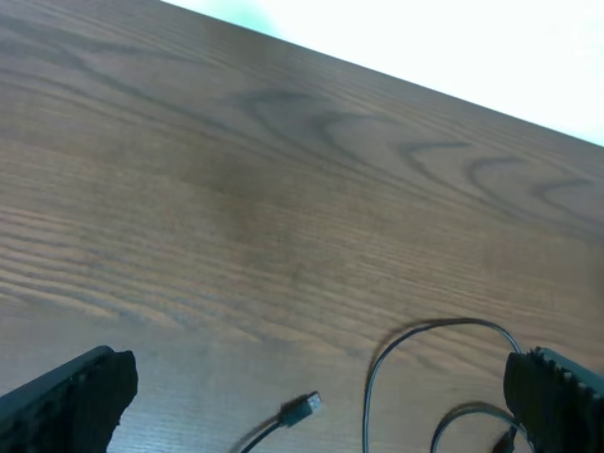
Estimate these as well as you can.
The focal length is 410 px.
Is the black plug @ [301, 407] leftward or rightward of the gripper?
left
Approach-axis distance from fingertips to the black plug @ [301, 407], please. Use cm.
20.2 centimetres
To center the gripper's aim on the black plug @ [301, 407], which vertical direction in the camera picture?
down
